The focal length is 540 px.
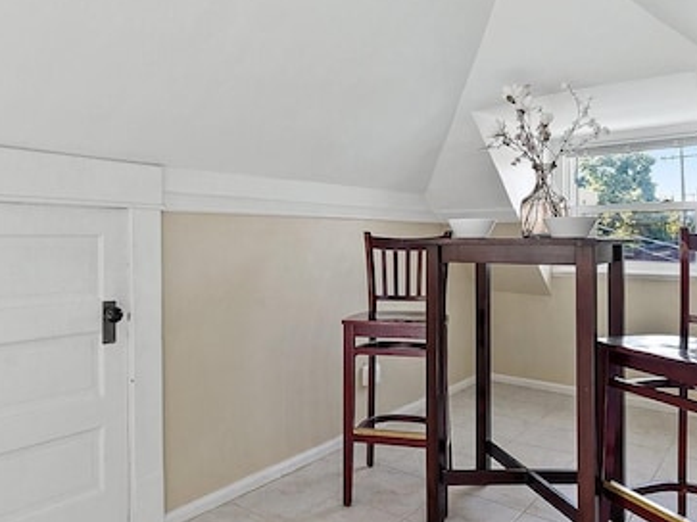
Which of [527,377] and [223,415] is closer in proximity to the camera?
[223,415]

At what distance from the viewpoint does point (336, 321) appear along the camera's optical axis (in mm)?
2928

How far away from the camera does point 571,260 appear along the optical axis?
1.72 m

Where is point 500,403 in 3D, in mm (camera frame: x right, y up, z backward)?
(1020, -955, -3660)

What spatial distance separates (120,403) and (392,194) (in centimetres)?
194

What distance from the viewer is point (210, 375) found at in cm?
233

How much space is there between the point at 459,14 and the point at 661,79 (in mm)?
968

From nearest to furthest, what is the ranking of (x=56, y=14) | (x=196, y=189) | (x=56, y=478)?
(x=56, y=14) → (x=56, y=478) → (x=196, y=189)

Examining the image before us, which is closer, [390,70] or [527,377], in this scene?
[390,70]

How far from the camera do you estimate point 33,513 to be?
5.95ft

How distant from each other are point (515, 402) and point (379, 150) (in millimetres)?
2005

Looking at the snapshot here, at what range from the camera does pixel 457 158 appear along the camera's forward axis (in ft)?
10.8

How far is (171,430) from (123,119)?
1.21 m

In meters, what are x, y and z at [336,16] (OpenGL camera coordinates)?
(-0.04, 0.90, -1.95)

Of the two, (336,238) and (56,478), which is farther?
(336,238)

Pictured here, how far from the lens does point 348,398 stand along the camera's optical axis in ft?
7.64

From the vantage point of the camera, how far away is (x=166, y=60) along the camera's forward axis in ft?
5.70

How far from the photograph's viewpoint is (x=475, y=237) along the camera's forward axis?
2164 millimetres

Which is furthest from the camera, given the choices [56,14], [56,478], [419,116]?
[419,116]

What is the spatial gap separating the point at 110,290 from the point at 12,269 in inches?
12.9

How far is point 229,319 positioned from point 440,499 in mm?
1134

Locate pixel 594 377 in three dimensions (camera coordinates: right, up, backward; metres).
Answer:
(0.78, -0.37, -1.72)

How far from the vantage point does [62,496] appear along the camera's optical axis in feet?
6.19
